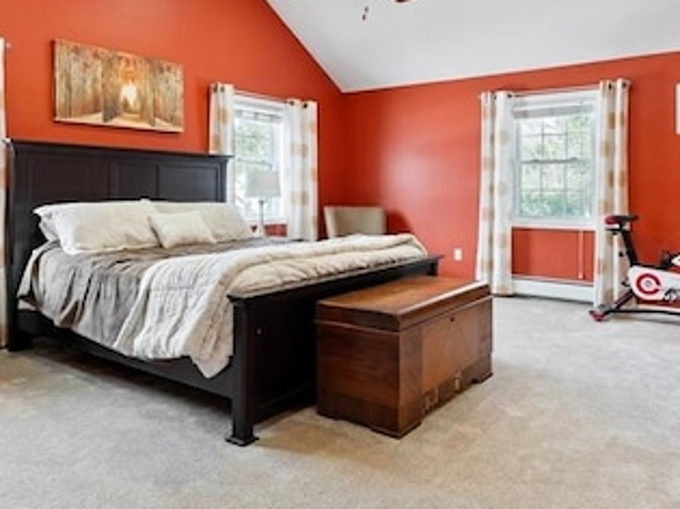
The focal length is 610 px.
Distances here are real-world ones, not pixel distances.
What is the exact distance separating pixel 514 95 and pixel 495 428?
14.6ft

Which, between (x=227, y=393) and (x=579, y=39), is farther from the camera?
(x=579, y=39)

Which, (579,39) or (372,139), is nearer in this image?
(579,39)

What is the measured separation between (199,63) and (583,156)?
4.03 m

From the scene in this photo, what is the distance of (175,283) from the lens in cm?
305

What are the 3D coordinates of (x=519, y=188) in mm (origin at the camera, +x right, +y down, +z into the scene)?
(1941, -743, 6891)

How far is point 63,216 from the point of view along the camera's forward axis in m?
4.06

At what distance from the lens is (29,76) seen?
14.5 ft

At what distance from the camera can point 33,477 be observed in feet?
7.97

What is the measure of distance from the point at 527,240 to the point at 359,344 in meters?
4.34

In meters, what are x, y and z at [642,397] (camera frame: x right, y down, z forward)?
(1.66, 0.78, 3.63)

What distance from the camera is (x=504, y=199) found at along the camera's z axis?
6.68 meters

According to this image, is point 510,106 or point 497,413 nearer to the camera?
point 497,413

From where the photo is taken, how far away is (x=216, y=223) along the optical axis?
494 centimetres

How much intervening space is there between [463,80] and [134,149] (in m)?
3.86

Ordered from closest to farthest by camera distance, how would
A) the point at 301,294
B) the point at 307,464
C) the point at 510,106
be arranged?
1. the point at 307,464
2. the point at 301,294
3. the point at 510,106

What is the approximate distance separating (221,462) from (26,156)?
290 centimetres

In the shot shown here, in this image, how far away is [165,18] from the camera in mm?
5386

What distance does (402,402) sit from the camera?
2.91 meters

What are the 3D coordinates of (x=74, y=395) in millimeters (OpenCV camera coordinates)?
(-1499, 789, 3387)

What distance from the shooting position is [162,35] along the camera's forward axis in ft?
17.6

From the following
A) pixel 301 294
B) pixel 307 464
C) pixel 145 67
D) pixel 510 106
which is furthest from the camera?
pixel 510 106

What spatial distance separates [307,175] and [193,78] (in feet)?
5.93
